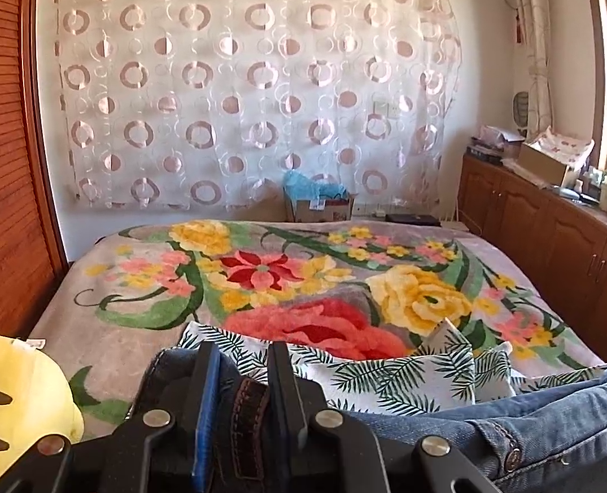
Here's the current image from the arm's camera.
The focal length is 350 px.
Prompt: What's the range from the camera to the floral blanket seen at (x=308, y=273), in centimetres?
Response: around 92.4 centimetres

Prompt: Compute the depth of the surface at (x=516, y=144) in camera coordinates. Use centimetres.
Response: around 155.0 centimetres

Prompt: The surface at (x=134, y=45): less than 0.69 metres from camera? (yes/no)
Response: no

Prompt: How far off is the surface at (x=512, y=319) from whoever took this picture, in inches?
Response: around 31.7 inches

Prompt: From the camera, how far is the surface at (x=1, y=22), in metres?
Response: around 0.423 metres

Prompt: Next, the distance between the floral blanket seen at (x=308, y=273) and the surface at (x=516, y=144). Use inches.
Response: around 56.6 inches

